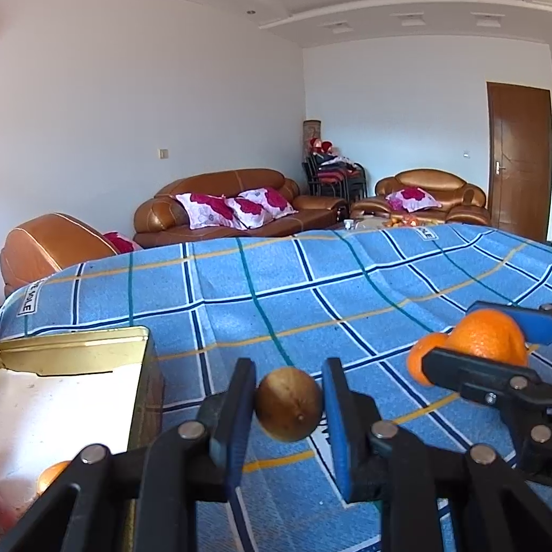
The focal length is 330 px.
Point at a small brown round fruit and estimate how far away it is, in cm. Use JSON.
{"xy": [290, 404], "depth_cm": 10.5}
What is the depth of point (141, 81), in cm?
223.7
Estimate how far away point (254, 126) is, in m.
3.539
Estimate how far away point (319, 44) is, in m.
3.803
